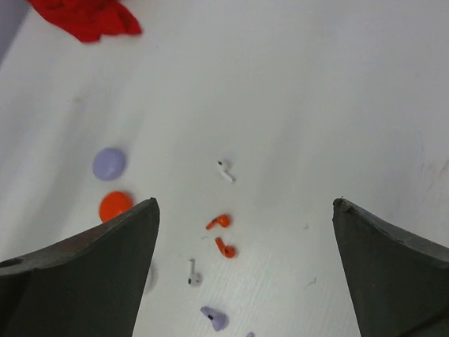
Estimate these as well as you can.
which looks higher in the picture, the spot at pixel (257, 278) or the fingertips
The fingertips
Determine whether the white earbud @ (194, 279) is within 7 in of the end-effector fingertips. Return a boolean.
False
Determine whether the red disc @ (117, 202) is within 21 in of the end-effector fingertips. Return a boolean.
True
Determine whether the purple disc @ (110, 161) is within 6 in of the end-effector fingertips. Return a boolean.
False
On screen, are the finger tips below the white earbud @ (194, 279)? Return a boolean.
False
